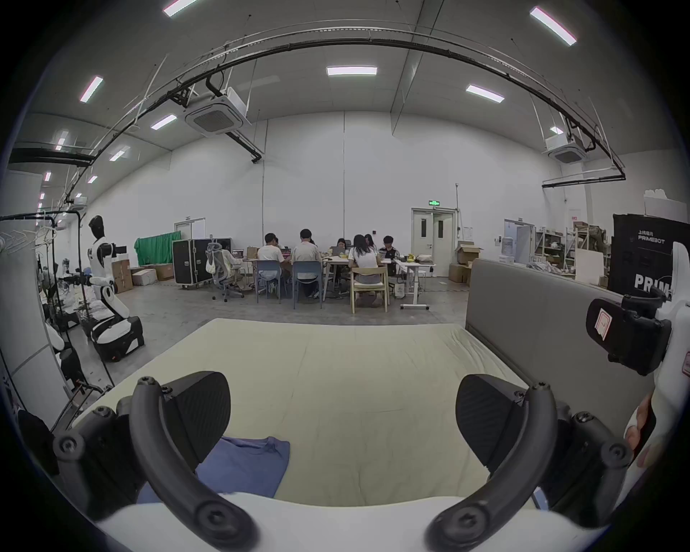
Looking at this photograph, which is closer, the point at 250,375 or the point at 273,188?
the point at 250,375

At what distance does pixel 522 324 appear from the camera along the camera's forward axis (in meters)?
0.727

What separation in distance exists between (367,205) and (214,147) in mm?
5940

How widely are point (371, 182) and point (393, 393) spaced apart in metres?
5.930

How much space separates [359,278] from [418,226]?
3732mm

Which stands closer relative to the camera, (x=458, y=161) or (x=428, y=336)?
(x=428, y=336)

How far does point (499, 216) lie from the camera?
5703 millimetres

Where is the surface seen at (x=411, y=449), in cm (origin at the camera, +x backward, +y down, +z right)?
(-46.5, 54.0, 20.7)

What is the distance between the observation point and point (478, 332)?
114.4 cm

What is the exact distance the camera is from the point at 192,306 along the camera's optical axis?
3.129 metres

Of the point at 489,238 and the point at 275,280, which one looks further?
the point at 489,238

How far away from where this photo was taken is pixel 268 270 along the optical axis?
3.454 m

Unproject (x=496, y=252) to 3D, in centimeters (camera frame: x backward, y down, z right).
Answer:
(-594.9, -88.6, 538.8)

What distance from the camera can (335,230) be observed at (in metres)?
5.904

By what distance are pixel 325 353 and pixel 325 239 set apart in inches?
202.11

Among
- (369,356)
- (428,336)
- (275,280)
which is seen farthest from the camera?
(275,280)

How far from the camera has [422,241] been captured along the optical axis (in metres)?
5.971

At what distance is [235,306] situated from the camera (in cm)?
327.9

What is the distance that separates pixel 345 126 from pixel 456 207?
4.362 meters

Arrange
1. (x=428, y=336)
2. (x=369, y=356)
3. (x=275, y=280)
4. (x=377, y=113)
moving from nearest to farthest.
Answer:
(x=369, y=356) → (x=428, y=336) → (x=275, y=280) → (x=377, y=113)

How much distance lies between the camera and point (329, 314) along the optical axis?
303.3cm

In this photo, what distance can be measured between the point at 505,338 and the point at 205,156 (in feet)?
29.248

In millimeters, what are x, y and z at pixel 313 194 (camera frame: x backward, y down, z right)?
(-5730, -2459, -940)
